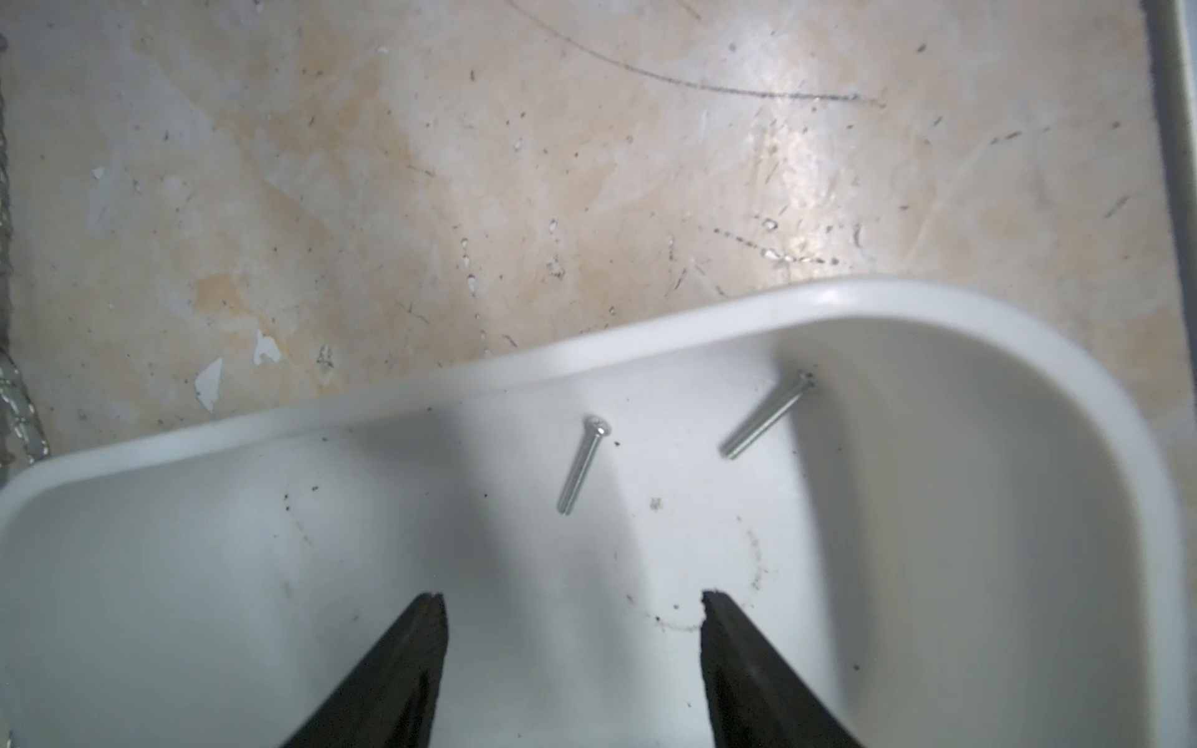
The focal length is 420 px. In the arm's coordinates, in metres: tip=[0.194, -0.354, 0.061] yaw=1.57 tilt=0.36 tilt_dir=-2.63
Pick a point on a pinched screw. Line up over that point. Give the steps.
Pinched screw: pixel (596, 427)
Going straight down, the gripper lands at: (606, 511)
Offset right in the image ≈ -0.003 m
Offset up in the image ≈ 0.027 m
Image right, in the arm's axes = (cos(yaw), sin(yaw)) = (cos(1.57), sin(1.57)) = (0.001, 1.000)
Image up, in the arm's axes = (-sin(yaw), cos(yaw)) = (-1.000, 0.001)
Move = offset right · image right + offset up · image up = -0.003 · (0.001, 1.000) + 0.027 · (-1.000, 0.001) = (-0.027, -0.003) m
New position = tip + move = (0.194, -0.354) + (-0.027, -0.003) = (0.167, -0.357) m
Length of the move = √((-0.027)² + (-0.003)²) = 0.027 m
Already lined up (within 0.02 m)? 0.027 ≥ 0.02, so no
